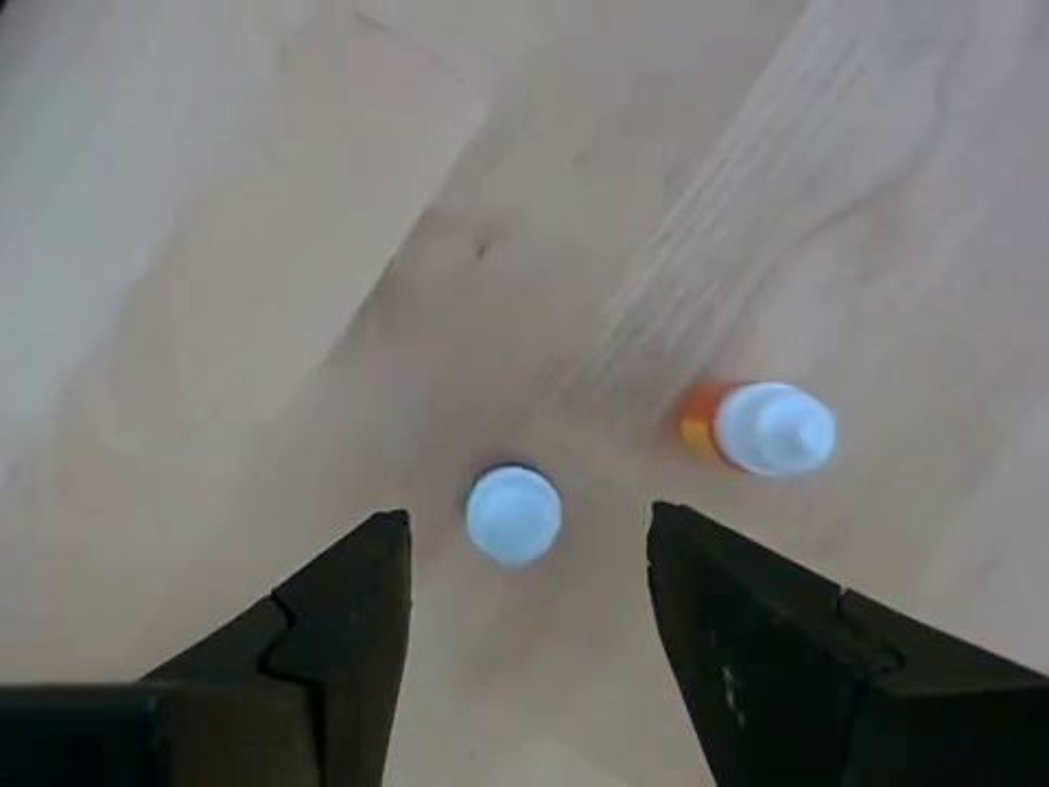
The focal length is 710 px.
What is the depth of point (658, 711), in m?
0.16
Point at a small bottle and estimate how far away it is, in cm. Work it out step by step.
Position in the image: (755, 425)
Edges: (757, 383), (757, 473)
Size in the image = 473 - 383 = 90 px
Actual size ≈ 1.7 cm
Depth = focal length · actual size / size in the image = 710 · 1.7 / 90 = 13.4 cm
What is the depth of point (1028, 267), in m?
0.16
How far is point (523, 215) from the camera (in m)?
0.16
